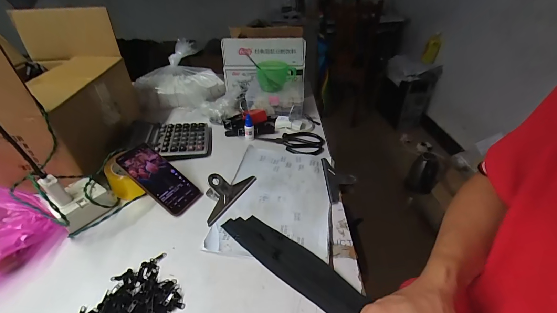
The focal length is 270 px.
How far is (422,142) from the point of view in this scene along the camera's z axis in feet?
6.752

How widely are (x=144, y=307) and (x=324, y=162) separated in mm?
445

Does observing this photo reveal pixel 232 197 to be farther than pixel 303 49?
No

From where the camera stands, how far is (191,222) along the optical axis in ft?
1.650

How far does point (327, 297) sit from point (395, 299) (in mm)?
135

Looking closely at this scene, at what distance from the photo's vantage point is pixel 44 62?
715 millimetres

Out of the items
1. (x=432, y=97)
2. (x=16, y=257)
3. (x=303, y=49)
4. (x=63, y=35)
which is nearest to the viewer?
(x=16, y=257)

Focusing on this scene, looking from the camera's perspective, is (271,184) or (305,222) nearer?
(305,222)

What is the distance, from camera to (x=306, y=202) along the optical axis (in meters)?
0.533

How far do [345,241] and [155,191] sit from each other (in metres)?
0.367

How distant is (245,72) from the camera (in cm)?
90.1

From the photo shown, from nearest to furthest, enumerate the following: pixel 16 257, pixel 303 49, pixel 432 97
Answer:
pixel 16 257 < pixel 303 49 < pixel 432 97

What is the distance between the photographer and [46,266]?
432 mm

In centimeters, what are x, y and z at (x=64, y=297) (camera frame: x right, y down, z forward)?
(-31.7, 20.9, 39.3)

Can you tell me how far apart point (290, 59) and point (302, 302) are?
72.8cm

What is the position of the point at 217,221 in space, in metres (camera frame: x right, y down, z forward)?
(-0.113, 0.120, 0.488)

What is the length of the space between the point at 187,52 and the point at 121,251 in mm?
716

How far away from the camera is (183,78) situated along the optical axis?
0.921 meters

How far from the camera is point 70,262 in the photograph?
0.438m

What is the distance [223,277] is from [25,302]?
28.4 centimetres

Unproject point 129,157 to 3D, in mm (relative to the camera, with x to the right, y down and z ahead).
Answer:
(-296, 2, 530)

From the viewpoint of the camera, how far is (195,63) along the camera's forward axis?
91.74 inches

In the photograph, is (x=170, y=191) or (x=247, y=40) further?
(x=247, y=40)
